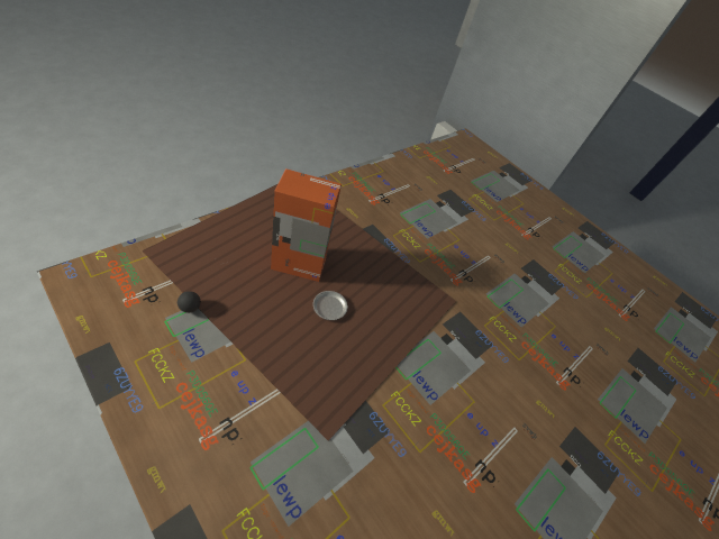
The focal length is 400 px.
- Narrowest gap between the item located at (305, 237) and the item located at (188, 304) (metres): 0.116 m
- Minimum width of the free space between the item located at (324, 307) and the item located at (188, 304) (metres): 0.156 m
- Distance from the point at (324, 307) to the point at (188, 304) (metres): 0.189 m
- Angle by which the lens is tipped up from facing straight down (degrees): 41°
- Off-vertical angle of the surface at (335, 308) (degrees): 90°
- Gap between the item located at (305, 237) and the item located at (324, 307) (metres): 0.024 m
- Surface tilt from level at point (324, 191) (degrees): 0°
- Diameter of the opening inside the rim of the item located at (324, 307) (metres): 0.049 m
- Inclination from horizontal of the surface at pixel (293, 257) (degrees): 90°
